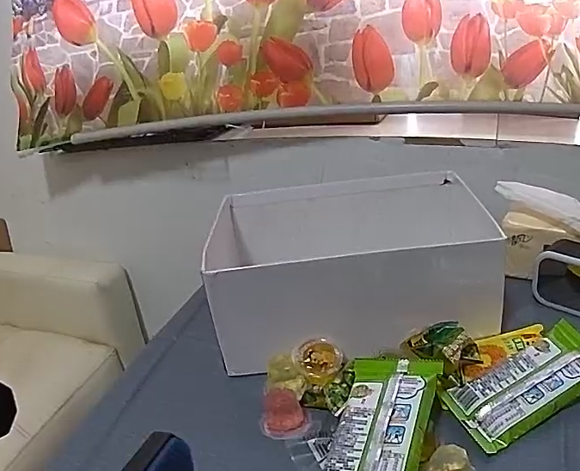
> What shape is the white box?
Rectangular, with an open top.
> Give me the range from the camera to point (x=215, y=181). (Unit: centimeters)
Approximately 94.7 centimetres
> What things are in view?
An open white box, green snack packets, small wrapped treats, a cream sofa and a tulip picture are in view.
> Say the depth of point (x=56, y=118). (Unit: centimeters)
Approximately 93.9 centimetres
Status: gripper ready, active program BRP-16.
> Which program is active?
BRP-16
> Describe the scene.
An open white box stands on a dark grey-blue surface, with green packets and small wrapped treats in front of it. A cream leather sofa is on the left, and a picture of tulips against a stone wall hangs behind.
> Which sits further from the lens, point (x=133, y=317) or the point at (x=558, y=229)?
Point (x=133, y=317)
